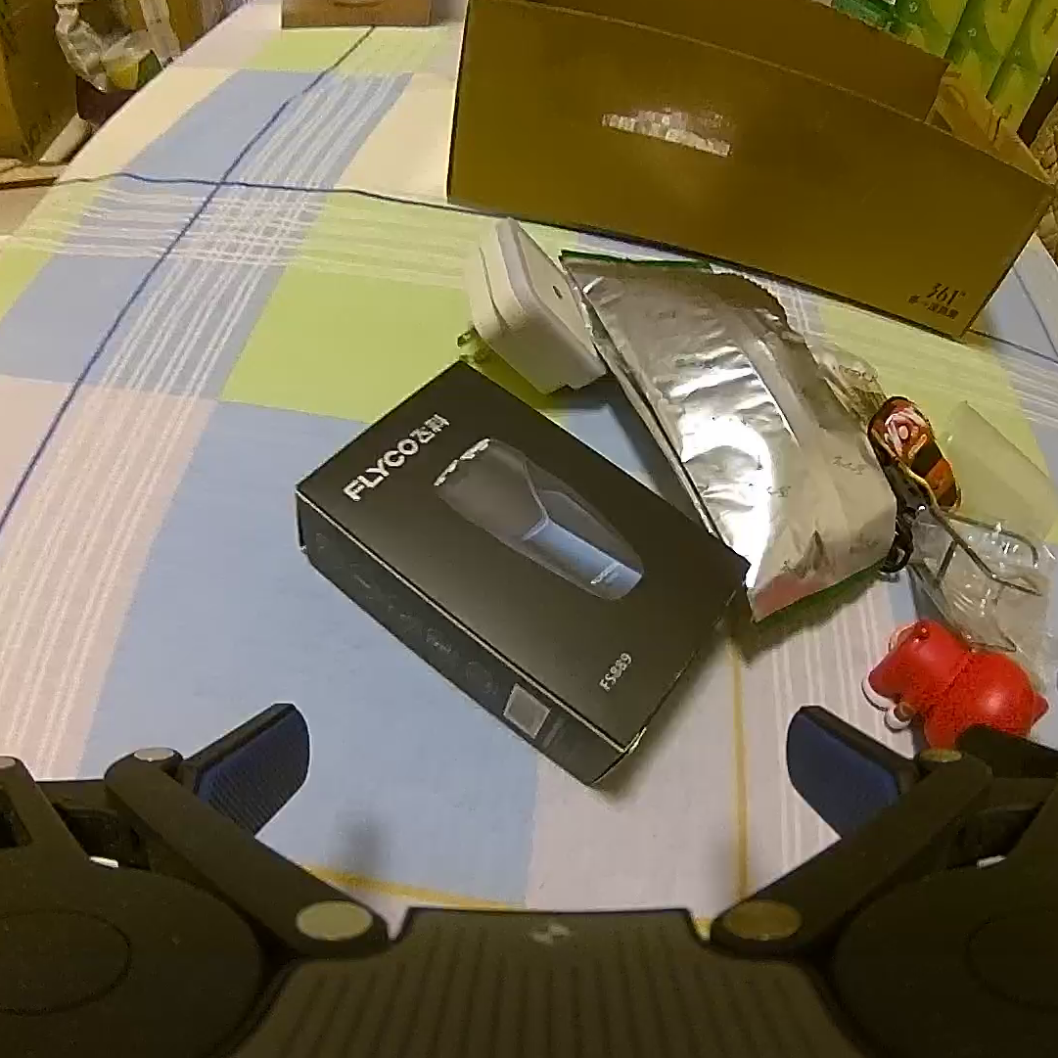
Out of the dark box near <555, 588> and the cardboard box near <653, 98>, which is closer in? Closer: the dark box
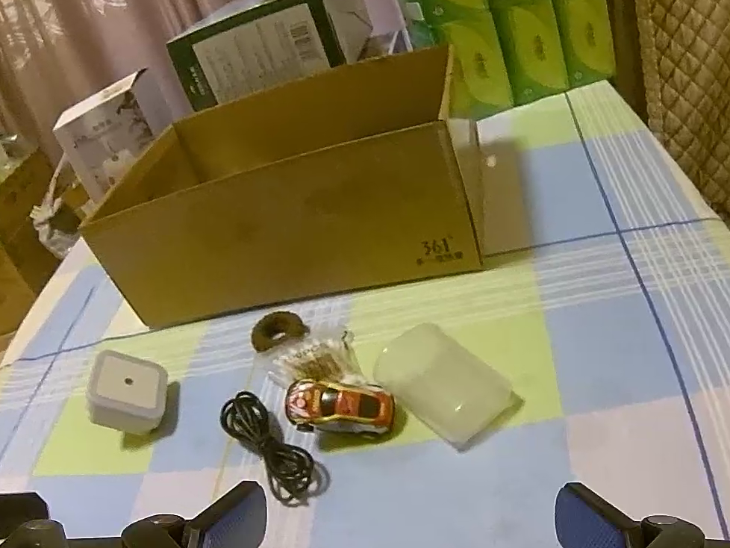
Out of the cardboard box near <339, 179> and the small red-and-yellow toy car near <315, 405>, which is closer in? Closer: the small red-and-yellow toy car
